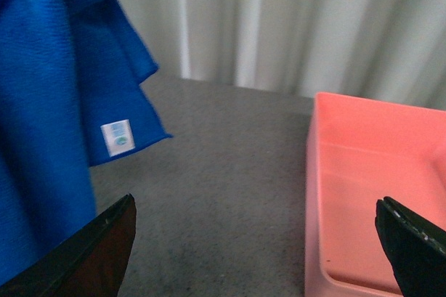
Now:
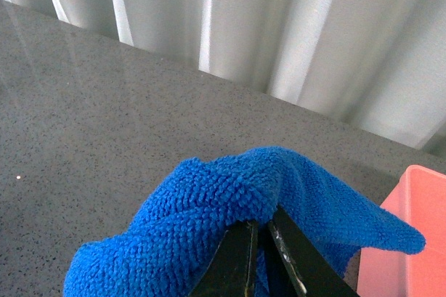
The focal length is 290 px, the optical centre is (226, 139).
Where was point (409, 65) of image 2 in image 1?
[315, 48]
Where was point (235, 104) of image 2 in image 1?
[213, 93]
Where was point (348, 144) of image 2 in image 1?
[291, 104]
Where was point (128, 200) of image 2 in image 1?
[158, 151]
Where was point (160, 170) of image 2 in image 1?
[173, 134]
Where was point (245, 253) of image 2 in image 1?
on the gripper
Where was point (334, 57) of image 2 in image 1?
[270, 50]
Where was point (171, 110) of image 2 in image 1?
[171, 102]
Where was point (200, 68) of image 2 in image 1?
[183, 77]
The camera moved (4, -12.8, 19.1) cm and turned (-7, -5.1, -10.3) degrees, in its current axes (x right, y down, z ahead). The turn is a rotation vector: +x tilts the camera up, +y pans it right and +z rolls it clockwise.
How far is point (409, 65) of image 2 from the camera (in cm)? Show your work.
Match in image 1: (315, 48)
Lens distortion: small
Corrected for the turn = (315, 48) rotated by (7, 5.1, 10.3) degrees = (368, 25)
Parallax in x = 368 - 409 = -41 px
Pixels from centre = 368 - 226 = 142 px
Depth = (focal length * move right - pixels from centre * move ahead) / parallax = (290 * 4 - 142 * 19.1) / (-41) = (1160 - 2712.2) / (-41) = -1552.2 / (-41) = 37.9 cm
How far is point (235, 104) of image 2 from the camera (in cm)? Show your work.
Match in image 1: (213, 93)
Lens distortion: small
Corrected for the turn = (213, 93) rotated by (7, 5.1, 10.3) degrees = (251, 57)
Parallax in y = 57 - 104 = -47 px
Pixels from centre = 57 - 139 = -82 px
Depth = (focal length * move down - pixels from centre * move ahead) / parallax = (290 * (-12.8) - (-82) * 19.1) / (-47) = (-3712 - (-1566.2)) / (-47) = -2145.8 / (-47) = 45.7 cm
